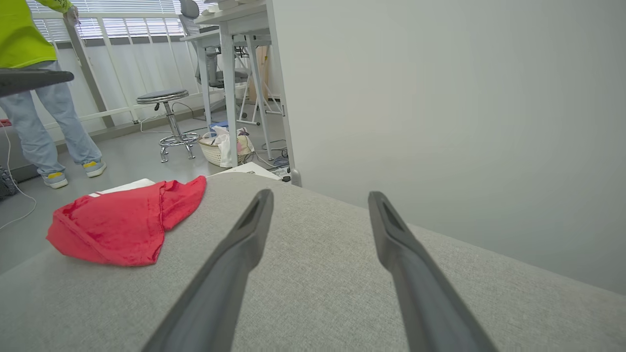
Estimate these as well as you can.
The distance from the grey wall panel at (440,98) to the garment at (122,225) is 56.2 cm.
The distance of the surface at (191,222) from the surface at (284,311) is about 23.1 cm.
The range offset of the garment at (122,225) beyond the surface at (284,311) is 11.9 cm.
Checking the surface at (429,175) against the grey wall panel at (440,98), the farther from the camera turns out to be the surface at (429,175).
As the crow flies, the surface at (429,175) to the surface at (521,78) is 22.3 cm.
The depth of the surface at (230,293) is 6.7 cm.
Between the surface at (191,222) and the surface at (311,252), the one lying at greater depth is the surface at (191,222).
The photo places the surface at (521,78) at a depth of 34.3 cm.
